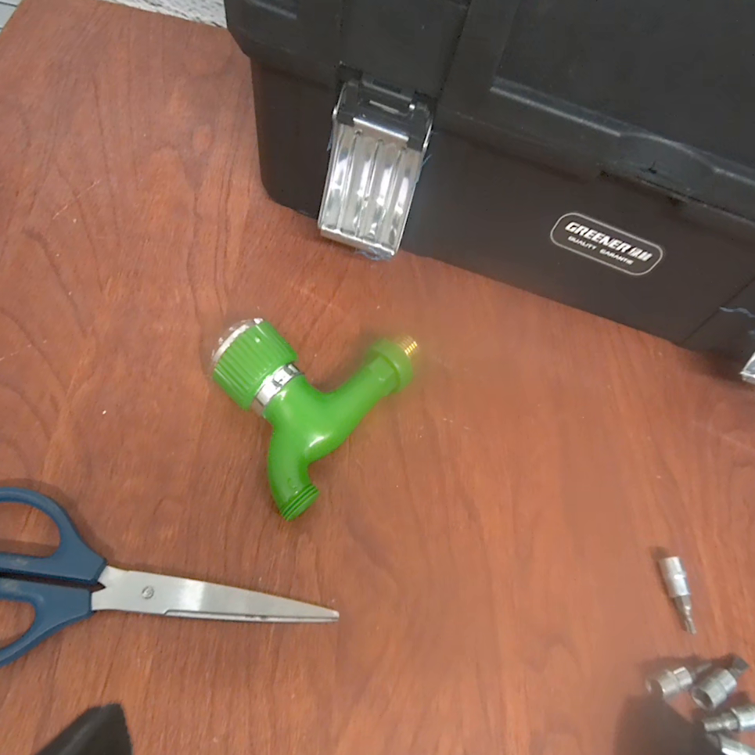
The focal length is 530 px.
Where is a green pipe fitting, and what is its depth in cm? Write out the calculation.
Location: (257, 372)
Edges: (227, 332), (351, 431)
Apparent size = √((351 − 227)² + (431 − 332)²) = 159 px
Real size ≈ 7.1 cm
Distance from the camera = focal length × real size / apparent size = 530 × 7.1 / 159 = 23.7 cm
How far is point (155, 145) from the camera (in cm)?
33.5
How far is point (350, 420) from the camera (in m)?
0.25
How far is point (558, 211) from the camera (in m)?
0.28
